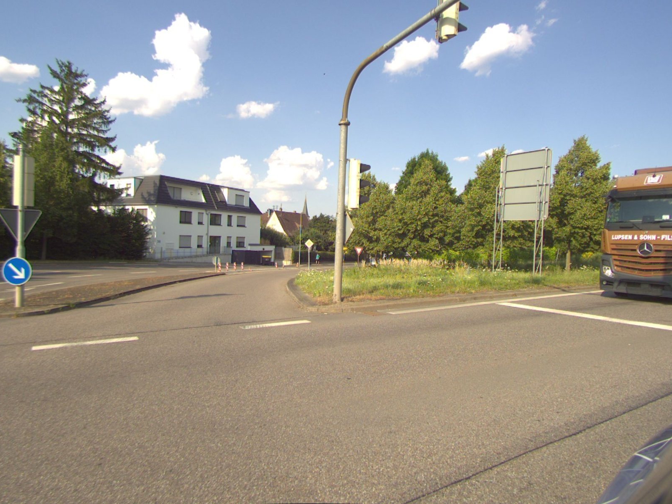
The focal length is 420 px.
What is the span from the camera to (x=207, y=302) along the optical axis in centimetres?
1129

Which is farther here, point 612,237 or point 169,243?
point 169,243

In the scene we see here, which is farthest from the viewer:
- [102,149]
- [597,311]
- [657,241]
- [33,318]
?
[102,149]

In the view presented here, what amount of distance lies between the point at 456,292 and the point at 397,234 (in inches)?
1068

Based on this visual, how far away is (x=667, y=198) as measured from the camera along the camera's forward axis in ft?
43.8

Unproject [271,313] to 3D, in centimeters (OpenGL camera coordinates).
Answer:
(-139, -127, -890)

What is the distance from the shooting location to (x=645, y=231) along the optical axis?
12.0 metres

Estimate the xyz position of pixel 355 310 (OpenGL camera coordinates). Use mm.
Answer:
(425, -1251, -9349)

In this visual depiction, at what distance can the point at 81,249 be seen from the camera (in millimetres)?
36690

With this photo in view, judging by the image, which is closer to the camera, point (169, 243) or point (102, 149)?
point (102, 149)

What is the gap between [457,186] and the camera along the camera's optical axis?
2520 inches

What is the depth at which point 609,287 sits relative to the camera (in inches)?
501

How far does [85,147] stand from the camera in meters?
40.2

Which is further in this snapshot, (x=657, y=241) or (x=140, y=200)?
(x=140, y=200)

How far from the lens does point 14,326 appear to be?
22.9ft

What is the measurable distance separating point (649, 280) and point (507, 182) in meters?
8.09

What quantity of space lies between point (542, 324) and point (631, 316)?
2602 mm

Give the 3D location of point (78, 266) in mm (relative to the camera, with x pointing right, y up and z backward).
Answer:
(-18436, -1037, -28817)

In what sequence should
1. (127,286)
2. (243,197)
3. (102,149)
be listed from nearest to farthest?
(127,286)
(102,149)
(243,197)

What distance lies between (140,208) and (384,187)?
94.6 feet

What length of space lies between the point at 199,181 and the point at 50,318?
49.5m

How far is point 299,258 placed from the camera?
67.6 metres

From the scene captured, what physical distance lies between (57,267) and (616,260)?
30975mm
